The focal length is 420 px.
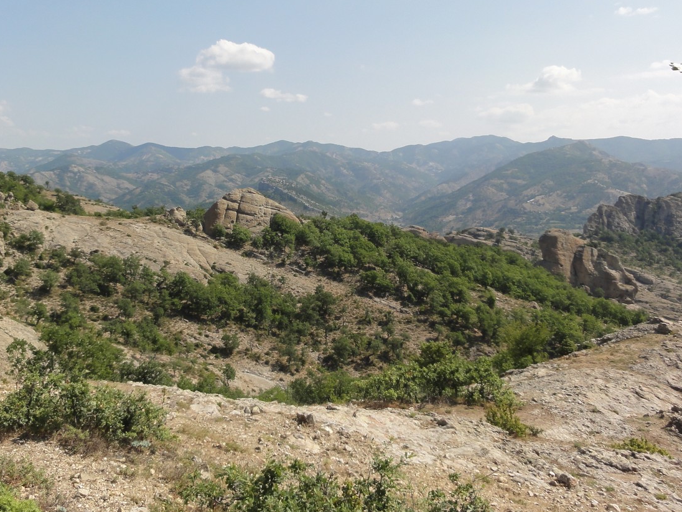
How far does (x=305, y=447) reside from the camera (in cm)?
964

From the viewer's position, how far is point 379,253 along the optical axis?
56.3 m

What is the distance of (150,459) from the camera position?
7314 mm

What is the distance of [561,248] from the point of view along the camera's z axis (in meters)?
77.3

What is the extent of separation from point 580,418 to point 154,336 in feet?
91.7

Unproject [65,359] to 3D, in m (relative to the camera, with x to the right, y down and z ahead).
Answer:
(-12.45, 4.65, 17.95)

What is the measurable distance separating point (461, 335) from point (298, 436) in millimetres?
36664

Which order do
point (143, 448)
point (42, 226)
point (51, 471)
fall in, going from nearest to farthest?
1. point (51, 471)
2. point (143, 448)
3. point (42, 226)

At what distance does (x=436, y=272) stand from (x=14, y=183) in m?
52.0

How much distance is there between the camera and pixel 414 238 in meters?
68.9

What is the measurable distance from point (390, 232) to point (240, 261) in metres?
27.7

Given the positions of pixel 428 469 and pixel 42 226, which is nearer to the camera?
pixel 428 469

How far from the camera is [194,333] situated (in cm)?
3619

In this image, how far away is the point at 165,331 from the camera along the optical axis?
115 ft

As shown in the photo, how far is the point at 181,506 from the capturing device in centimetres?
621

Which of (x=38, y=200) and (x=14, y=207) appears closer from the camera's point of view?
(x=14, y=207)

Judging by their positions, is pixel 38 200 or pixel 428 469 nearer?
pixel 428 469

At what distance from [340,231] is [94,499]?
54007 millimetres

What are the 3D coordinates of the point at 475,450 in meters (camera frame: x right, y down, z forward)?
(3.38, 4.99, 11.55)

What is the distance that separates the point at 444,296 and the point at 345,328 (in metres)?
12.7

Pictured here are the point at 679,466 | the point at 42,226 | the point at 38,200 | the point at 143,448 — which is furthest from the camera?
the point at 38,200

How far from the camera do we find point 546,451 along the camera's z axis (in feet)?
40.7

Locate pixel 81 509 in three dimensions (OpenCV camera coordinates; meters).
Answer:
(-3.62, 3.52, 5.64)
